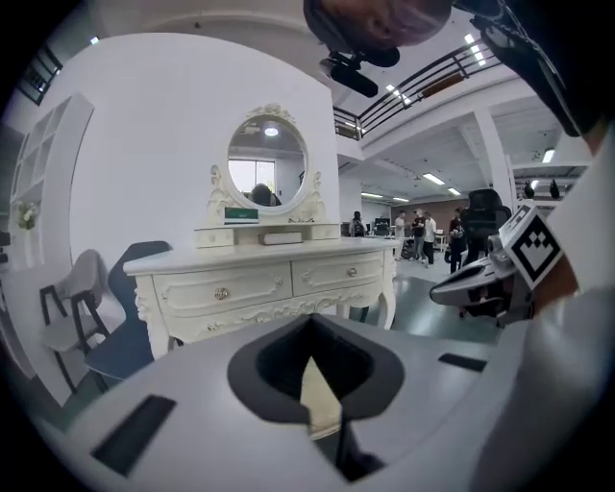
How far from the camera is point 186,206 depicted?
0.584 meters

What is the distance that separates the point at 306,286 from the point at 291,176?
0.642m

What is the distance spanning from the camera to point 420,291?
1.637 m

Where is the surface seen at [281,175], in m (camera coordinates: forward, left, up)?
(0.769, 0.149, 0.402)

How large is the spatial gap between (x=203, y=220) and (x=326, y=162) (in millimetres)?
801

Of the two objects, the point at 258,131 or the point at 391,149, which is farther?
the point at 391,149

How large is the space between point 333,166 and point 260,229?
0.656m

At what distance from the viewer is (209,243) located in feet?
1.804

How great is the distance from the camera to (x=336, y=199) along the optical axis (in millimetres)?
931

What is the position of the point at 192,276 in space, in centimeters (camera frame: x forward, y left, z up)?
(30.6, 28.9, -7.7)

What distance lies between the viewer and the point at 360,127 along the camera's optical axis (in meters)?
2.677

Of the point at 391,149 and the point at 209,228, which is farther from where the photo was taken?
the point at 391,149

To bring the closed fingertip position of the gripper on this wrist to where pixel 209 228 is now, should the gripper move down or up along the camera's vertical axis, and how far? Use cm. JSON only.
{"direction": "up", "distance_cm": 12.9}

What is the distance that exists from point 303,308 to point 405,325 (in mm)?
1149

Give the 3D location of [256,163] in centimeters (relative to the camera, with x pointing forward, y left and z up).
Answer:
(70.5, 27.9, 44.9)

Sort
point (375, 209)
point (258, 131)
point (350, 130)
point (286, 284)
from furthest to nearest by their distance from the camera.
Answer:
1. point (375, 209)
2. point (350, 130)
3. point (258, 131)
4. point (286, 284)

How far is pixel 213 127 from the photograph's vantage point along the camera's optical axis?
57.1 centimetres

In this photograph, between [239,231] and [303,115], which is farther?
[303,115]

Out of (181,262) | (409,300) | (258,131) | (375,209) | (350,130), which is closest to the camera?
(181,262)

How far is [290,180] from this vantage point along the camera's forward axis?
0.791 metres

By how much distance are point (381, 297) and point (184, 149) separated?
123.5 cm

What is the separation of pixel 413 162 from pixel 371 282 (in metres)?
4.125

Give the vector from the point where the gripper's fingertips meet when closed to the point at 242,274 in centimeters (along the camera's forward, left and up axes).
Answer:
(25.7, 18.2, -2.3)

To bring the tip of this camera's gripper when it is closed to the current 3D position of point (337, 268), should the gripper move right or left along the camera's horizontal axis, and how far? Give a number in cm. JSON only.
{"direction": "right", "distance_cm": 9.4}

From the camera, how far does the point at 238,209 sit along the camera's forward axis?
59.2cm

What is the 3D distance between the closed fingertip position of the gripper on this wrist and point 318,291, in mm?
368

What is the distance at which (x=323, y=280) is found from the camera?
1.527 ft
